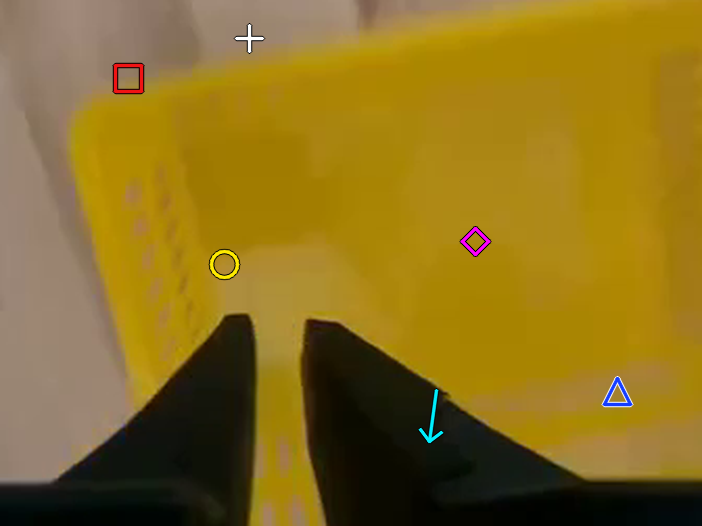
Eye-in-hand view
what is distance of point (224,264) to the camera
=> 185 mm
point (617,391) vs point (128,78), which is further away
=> point (617,391)
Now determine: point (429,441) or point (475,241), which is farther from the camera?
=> point (475,241)
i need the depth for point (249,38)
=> 176 mm
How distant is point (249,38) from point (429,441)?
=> 136 mm
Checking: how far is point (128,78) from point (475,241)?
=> 106 mm
